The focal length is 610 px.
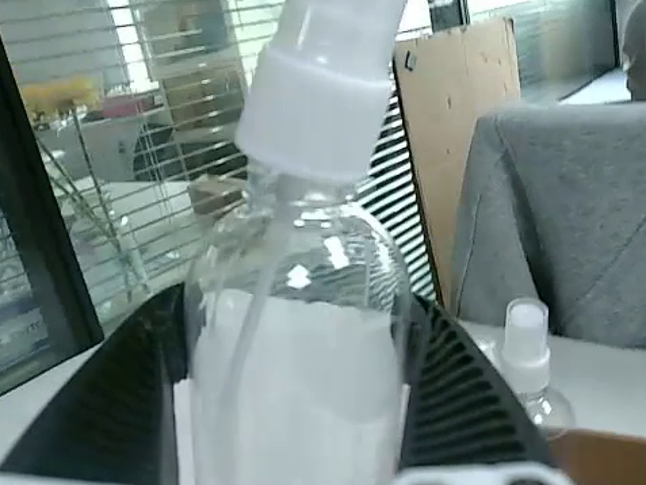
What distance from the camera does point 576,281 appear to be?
51.8 cm

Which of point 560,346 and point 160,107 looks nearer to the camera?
point 560,346

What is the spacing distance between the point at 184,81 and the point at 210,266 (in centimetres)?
97.2

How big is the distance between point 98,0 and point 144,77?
0.130 m

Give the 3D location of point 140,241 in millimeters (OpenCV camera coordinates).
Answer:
(-289, -1, 965)

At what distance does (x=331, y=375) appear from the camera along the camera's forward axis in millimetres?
117

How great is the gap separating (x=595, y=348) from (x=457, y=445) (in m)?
0.511

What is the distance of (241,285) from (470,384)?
4.3 cm

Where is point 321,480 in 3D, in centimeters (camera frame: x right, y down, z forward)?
(0.0, 4.7, 12.3)

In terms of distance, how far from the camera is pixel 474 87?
1.293 m

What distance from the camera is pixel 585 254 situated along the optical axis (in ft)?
1.635

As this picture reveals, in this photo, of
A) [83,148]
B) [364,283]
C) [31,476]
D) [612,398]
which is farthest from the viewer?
[83,148]

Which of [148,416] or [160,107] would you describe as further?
[160,107]

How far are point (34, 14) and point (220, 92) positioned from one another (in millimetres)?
316

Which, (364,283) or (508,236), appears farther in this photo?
(508,236)

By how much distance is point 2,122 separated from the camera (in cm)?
80.6

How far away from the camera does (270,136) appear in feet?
0.336

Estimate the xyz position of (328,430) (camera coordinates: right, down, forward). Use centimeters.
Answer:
(0.1, 3.6, 12.0)

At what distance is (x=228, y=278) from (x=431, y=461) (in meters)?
0.048

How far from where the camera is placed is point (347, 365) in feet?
0.386

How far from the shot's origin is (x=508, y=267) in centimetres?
55.1

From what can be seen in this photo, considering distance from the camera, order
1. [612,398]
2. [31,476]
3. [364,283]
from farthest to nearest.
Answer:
[612,398] → [364,283] → [31,476]

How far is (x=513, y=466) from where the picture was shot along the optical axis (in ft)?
0.271
